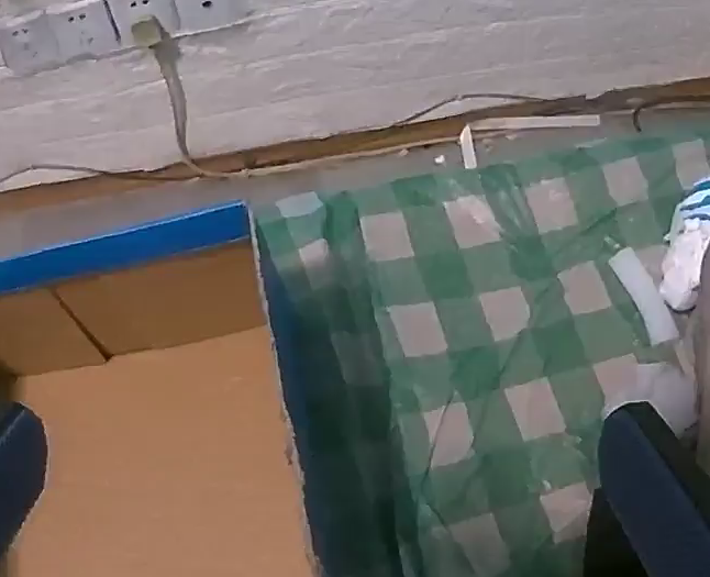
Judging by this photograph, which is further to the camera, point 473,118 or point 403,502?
point 473,118

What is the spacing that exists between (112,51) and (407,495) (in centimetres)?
72.4

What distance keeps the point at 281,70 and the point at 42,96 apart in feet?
1.139

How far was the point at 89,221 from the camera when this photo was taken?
983 millimetres

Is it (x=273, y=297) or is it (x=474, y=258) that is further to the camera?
(x=474, y=258)

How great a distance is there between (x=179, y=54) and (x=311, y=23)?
18.1cm

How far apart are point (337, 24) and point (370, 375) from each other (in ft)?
1.954

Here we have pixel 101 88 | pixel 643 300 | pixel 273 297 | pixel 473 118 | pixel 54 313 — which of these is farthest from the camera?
pixel 473 118

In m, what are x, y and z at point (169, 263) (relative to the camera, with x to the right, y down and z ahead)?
(-0.097, -0.012, 0.346)

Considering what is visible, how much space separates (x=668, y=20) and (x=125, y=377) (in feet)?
2.910

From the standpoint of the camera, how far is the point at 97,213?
99.1 centimetres

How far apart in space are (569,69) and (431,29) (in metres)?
0.234

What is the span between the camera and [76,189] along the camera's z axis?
1.000m

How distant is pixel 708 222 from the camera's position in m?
0.386

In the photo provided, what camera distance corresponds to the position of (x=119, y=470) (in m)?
0.374

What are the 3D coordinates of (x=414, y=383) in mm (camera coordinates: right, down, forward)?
(33, 53, 372)

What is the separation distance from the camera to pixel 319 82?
0.906m

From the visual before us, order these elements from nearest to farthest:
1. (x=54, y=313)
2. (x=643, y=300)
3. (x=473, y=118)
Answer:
(x=54, y=313), (x=643, y=300), (x=473, y=118)

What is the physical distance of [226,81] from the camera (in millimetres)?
883

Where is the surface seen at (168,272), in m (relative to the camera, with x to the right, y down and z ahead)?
(-0.099, -0.008, 0.351)

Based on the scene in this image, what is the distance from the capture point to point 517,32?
2.847 feet

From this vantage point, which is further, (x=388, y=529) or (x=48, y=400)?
(x=48, y=400)

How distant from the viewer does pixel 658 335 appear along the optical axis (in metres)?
0.387
